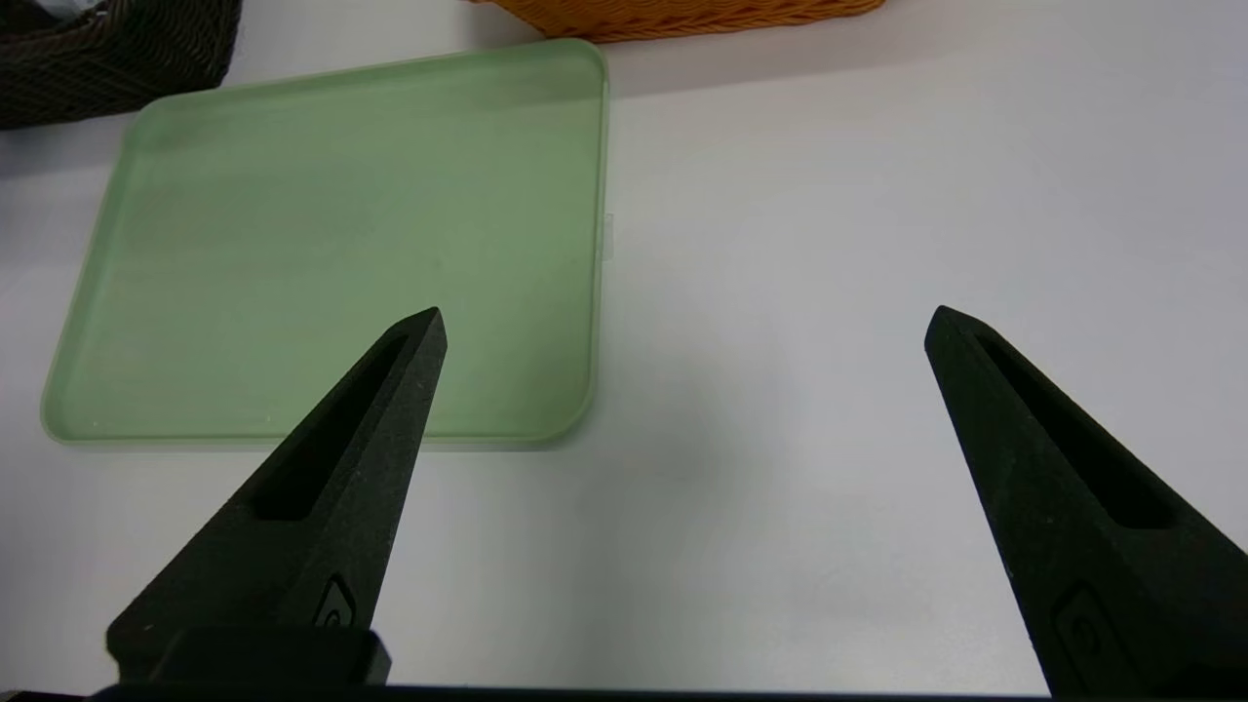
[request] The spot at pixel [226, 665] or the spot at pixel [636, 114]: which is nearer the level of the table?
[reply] It's the spot at pixel [636, 114].
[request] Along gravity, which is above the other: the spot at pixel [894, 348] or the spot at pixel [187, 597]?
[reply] It's the spot at pixel [187, 597].
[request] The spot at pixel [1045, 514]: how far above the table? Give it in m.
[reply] Its height is 0.235 meters.
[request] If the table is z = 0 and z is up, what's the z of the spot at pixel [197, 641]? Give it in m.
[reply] It's 0.276 meters up.
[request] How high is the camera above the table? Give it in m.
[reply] The camera is at 0.328 meters.
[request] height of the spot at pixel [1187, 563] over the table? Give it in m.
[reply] It's 0.246 meters up.
